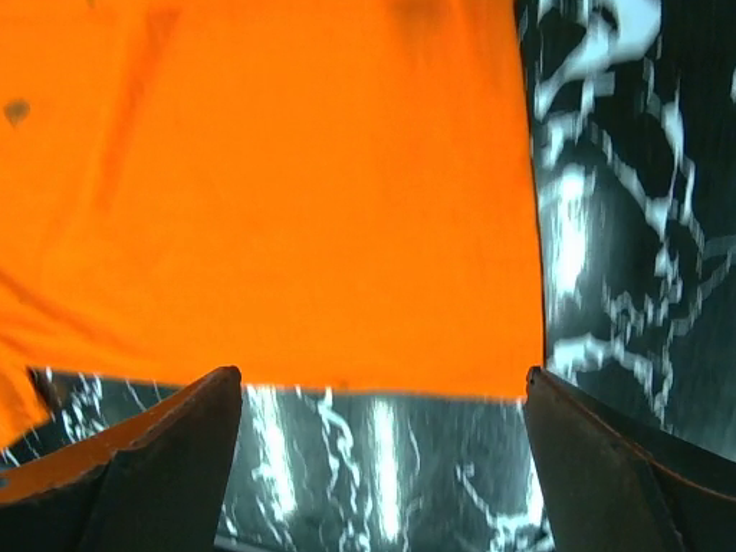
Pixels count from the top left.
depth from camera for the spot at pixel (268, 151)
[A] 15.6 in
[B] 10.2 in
[B] 10.2 in
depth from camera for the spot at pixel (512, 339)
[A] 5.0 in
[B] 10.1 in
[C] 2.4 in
[B] 10.1 in
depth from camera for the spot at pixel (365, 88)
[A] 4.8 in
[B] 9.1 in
[B] 9.1 in
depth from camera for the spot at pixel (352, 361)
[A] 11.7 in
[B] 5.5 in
[A] 11.7 in
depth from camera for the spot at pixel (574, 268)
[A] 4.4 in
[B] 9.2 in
[B] 9.2 in
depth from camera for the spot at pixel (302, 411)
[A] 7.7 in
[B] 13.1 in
[B] 13.1 in
